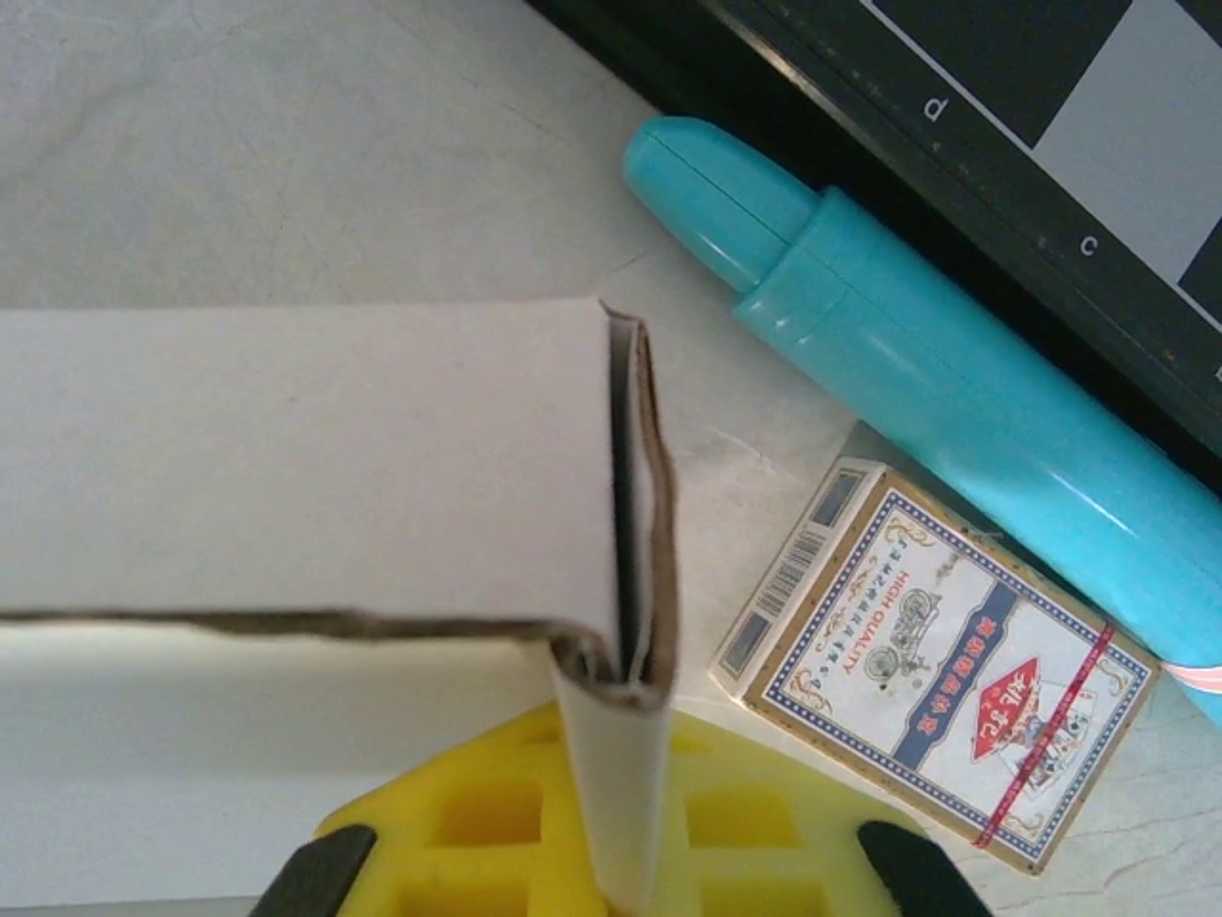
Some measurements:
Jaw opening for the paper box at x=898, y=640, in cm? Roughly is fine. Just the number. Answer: 6
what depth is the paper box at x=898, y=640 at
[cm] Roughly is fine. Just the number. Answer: 16
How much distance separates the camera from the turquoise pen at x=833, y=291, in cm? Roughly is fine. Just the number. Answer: 14
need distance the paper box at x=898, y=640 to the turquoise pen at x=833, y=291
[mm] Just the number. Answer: 76
